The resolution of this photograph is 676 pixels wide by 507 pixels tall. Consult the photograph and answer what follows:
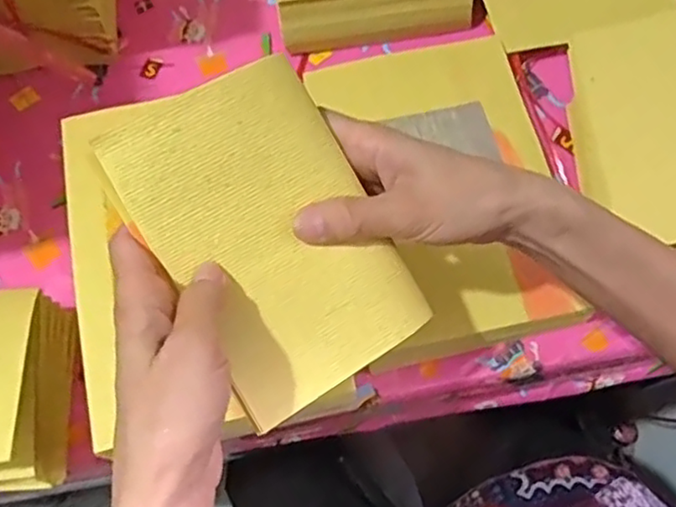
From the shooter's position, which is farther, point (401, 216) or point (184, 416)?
point (401, 216)

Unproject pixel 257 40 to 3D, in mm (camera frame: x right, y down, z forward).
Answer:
(-71, -185, 573)

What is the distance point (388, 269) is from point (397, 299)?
0.016 m

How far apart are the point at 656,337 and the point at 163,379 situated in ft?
0.863

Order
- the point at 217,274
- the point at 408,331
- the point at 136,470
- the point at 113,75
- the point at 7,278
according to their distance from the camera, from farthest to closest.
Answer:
1. the point at 113,75
2. the point at 7,278
3. the point at 408,331
4. the point at 217,274
5. the point at 136,470

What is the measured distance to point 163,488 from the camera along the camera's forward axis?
0.255m

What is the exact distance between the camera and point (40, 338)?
0.430m

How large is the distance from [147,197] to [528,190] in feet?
0.614

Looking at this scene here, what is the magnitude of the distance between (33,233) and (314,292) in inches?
11.24

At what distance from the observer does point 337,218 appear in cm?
32.0

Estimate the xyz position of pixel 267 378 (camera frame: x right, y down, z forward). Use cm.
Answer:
(-3.4, 6.0, 31.9)

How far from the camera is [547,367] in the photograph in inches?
18.34

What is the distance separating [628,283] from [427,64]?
25.6 centimetres

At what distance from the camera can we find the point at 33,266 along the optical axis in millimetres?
501

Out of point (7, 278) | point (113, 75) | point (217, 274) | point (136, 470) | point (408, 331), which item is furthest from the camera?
point (113, 75)

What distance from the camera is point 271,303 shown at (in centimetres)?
32.6

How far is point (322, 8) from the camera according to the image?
0.536 metres

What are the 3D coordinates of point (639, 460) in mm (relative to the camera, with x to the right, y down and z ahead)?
(449, 308, 981)

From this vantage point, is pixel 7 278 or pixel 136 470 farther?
pixel 7 278

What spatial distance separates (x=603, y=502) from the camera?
557mm

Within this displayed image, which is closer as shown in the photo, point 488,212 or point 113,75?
point 488,212

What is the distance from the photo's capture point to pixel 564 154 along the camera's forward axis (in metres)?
0.523

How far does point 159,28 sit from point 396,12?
210 mm
